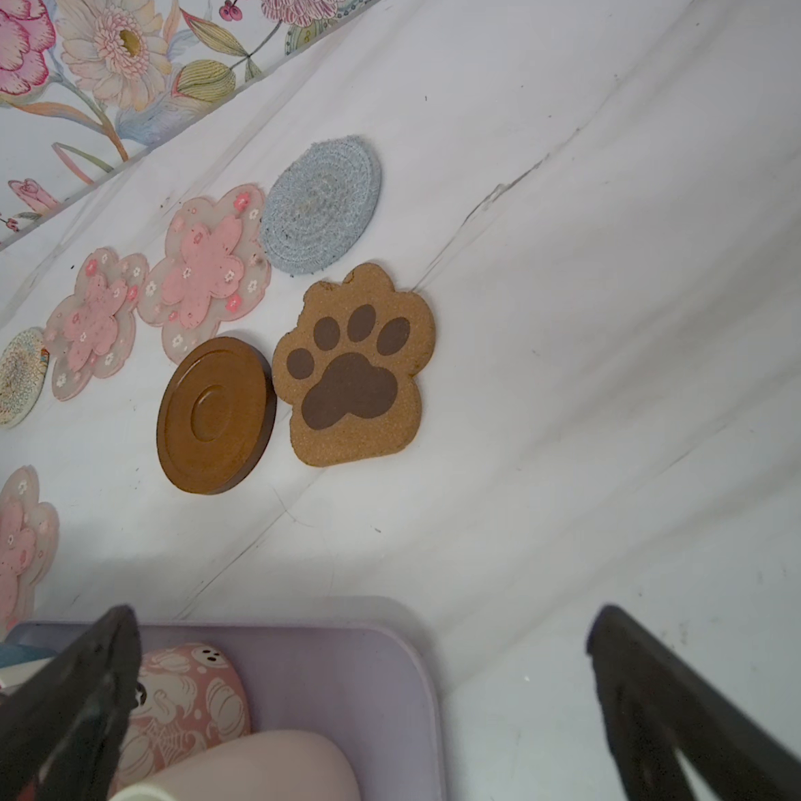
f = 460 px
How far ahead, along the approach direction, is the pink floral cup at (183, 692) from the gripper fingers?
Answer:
Approx. 7.8 cm.
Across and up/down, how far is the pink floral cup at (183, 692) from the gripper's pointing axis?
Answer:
Left: 8.7 cm, down: 15.4 cm.
